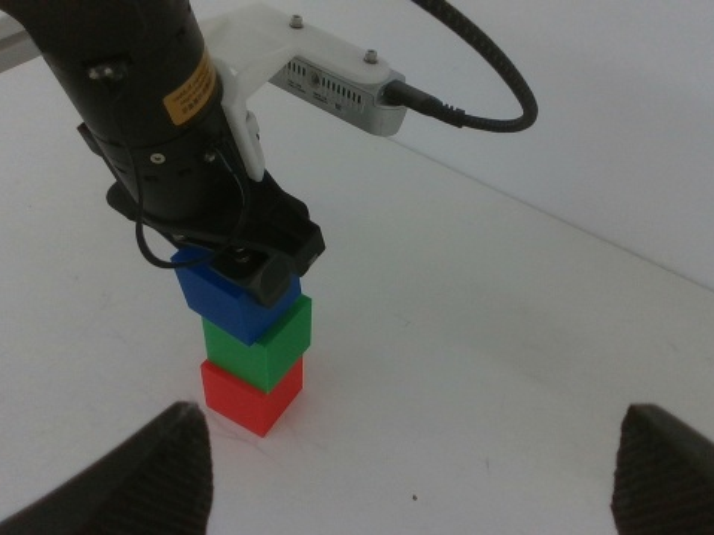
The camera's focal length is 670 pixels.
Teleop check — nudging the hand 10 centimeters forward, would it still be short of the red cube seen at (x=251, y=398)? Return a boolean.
true
